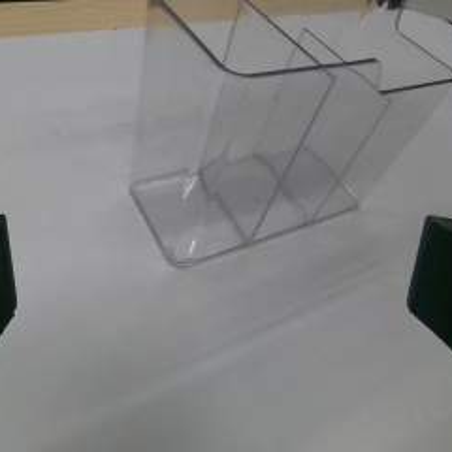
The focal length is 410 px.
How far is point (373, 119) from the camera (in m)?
0.167
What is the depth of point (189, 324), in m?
0.174
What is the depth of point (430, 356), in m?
0.185
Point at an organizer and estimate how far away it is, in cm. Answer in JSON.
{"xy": [294, 91], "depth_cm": 12.9}
